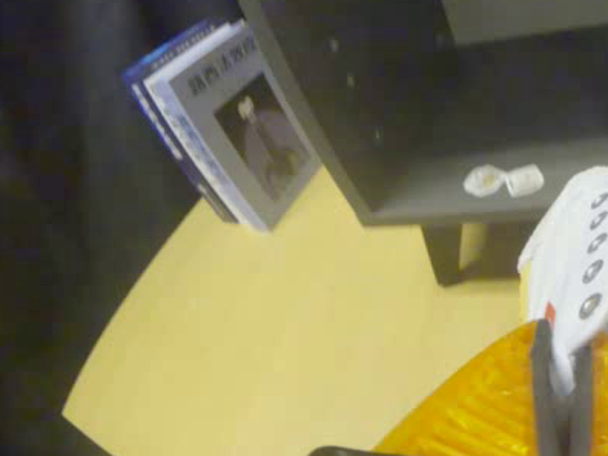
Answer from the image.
Point (515, 310) appears at a camera distance of 40.1 cm.
From where the picture was taken, the pale wooden floor seen at (295, 344) is about 51.0 cm away.
From the viewpoint of this photo, point (413, 34) is 42.6 cm away.
Along the camera's viewing axis, point (438, 430) is 10.0 cm out.
The distance between the lens and point (508, 415) is 9.9 cm.
